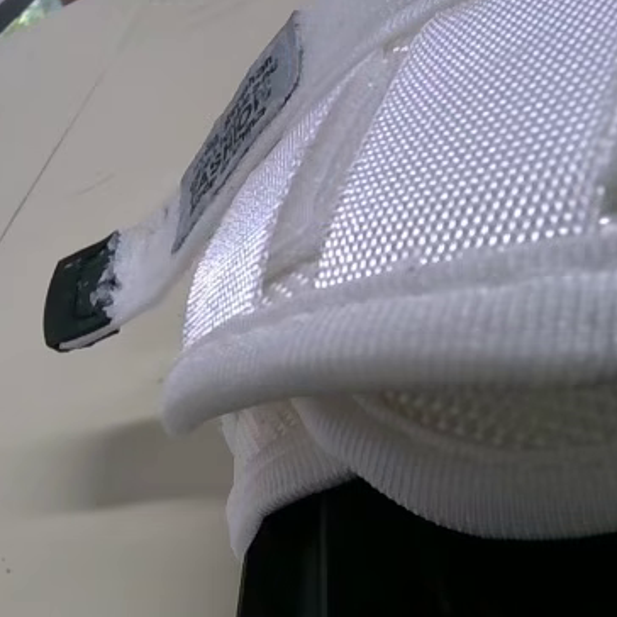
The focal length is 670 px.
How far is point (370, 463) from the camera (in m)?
0.06
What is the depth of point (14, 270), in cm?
23.0
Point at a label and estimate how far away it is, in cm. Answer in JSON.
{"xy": [268, 85], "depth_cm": 10.3}
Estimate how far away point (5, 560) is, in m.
0.14
